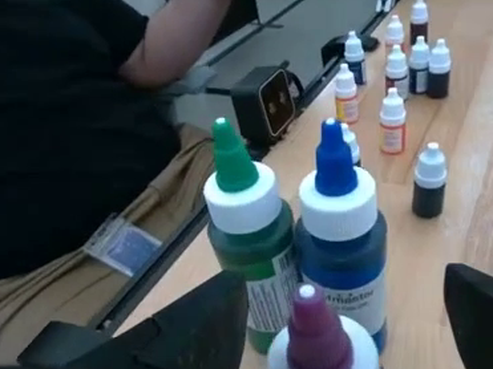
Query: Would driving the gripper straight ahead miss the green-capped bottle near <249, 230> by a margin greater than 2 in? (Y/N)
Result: N
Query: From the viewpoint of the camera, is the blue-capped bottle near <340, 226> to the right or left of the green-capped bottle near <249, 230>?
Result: right
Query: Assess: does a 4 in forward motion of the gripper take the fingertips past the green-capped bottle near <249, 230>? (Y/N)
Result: Y
